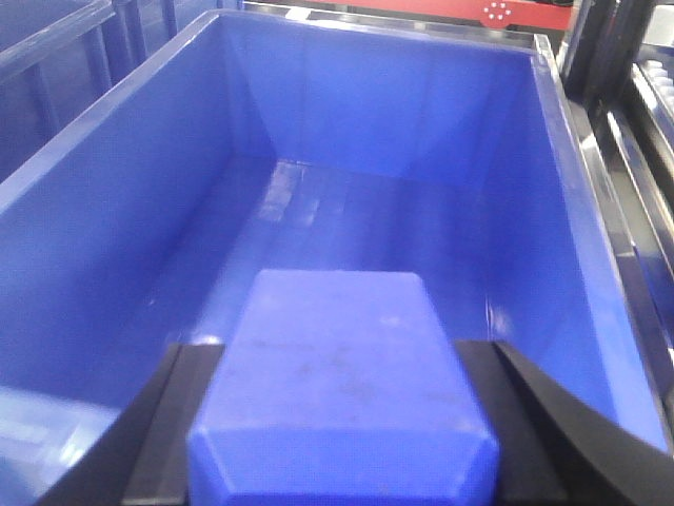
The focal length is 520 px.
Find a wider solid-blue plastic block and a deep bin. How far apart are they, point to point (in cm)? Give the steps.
Wider solid-blue plastic block: at (340, 400), depth ≈ 7.2 cm
Deep bin: at (272, 142), depth ≈ 63.6 cm
Difference across the image ≈ 15.7 cm
Depth difference = 63.6 − 7.2 = 56.4 cm
Distance = √(difference across the image² + depth difference²) = √(15.7² + 56.4²) = 58.5 cm
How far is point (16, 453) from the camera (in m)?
0.198
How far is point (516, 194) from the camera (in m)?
0.471
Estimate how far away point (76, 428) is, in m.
0.206
